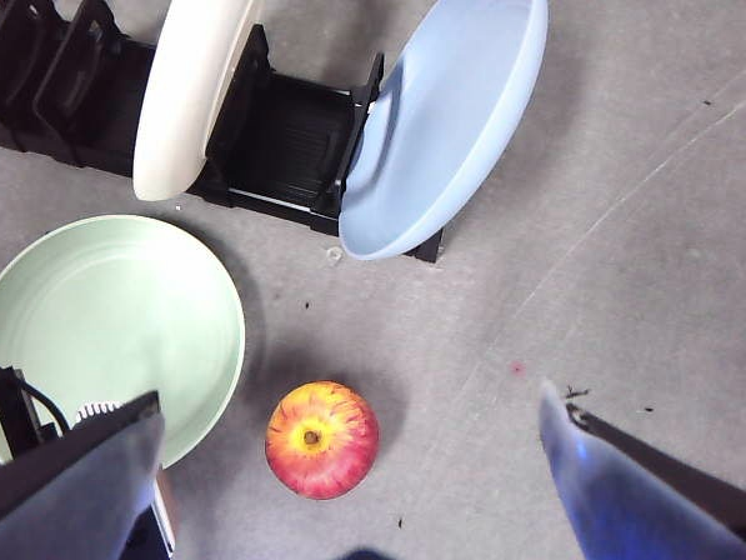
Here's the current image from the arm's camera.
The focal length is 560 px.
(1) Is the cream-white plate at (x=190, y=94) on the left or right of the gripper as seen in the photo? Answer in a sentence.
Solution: With the gripper as reference, the cream-white plate at (x=190, y=94) sits to the left.
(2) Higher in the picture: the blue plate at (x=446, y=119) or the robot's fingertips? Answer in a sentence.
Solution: The blue plate at (x=446, y=119) is higher in the picture.
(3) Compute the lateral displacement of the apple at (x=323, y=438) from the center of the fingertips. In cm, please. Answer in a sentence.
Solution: Measured sideways from the fingers, the position of the apple at (x=323, y=438) is 1.9 cm left.
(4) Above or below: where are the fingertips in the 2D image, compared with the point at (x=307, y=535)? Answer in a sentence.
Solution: In the 2D image, the fingertips are above the point at (x=307, y=535).
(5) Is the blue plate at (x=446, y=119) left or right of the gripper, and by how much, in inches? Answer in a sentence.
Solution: The left/right displacement of the blue plate at (x=446, y=119) relative to the tool tip is 2.4 in right.
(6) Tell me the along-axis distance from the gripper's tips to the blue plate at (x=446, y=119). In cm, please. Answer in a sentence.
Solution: In the pointing direction, the distance still to close between the jaws and the blue plate at (x=446, y=119) is 27.0 cm.
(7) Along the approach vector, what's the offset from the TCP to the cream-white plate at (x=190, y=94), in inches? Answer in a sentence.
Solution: Along the tool axis, the cream-white plate at (x=190, y=94) sits beyond the tool tip by 7.5 in.
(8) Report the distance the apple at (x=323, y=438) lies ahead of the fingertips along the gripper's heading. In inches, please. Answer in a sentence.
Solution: Only counting the approach direction, the apple at (x=323, y=438) is forward of the fingertip plane by 6.6 in.
